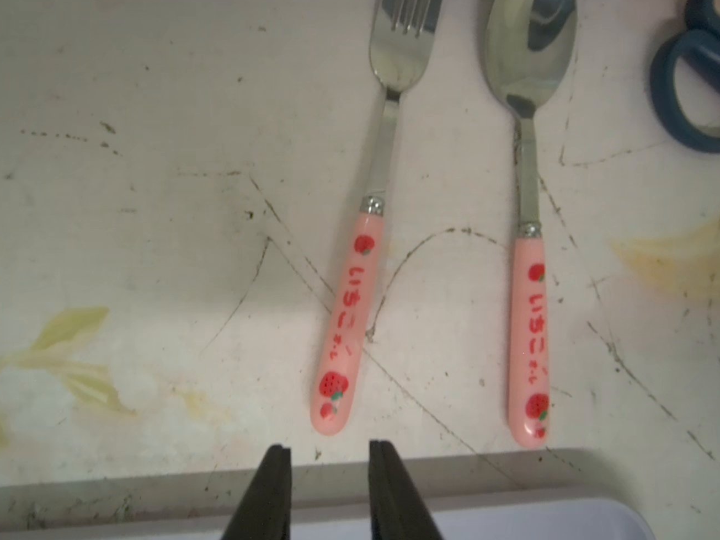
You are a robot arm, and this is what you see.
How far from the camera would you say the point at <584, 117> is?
15.6 centimetres
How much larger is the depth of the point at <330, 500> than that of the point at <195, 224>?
2.3 centimetres
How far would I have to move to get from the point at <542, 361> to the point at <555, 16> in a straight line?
12.0 centimetres
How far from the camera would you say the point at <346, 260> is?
13.8 centimetres
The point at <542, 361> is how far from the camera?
15.4 centimetres
